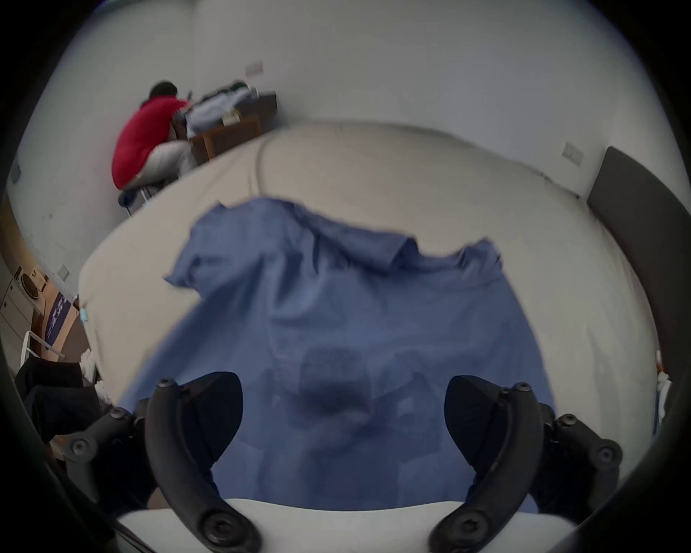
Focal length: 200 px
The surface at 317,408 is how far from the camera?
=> 13.7 cm
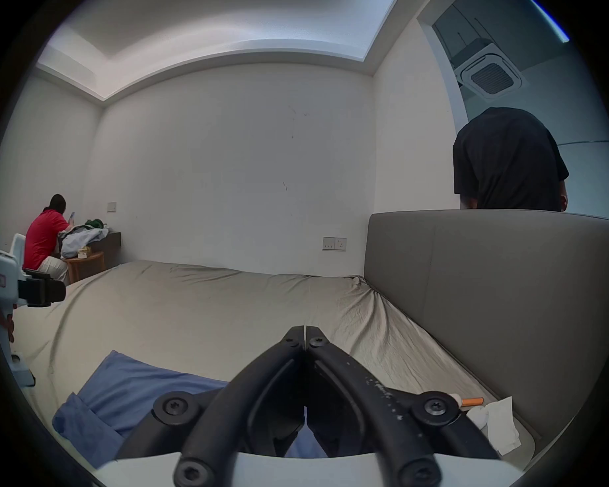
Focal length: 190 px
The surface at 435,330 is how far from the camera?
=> 54.4 cm
